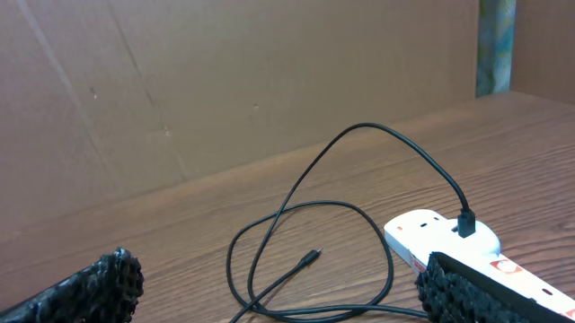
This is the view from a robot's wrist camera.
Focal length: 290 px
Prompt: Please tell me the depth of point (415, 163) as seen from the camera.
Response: It's roughly 0.464 meters from the lens.

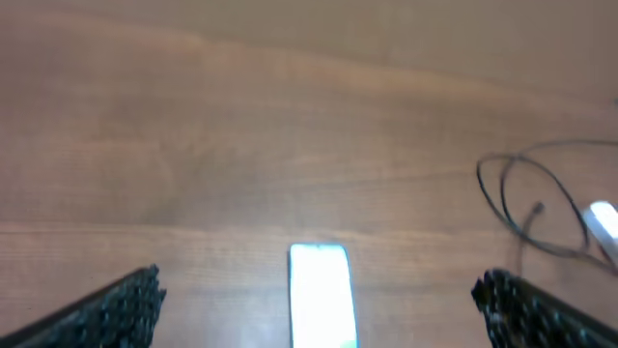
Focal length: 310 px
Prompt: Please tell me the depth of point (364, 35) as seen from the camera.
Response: It's roughly 0.604 meters from the lens.

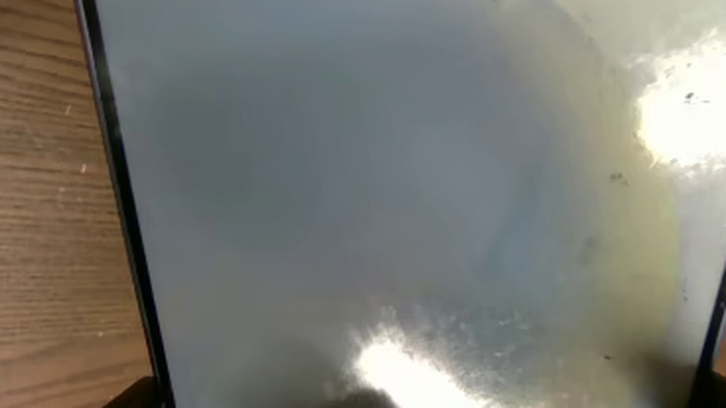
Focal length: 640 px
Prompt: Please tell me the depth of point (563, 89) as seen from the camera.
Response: It's roughly 0.067 meters from the lens.

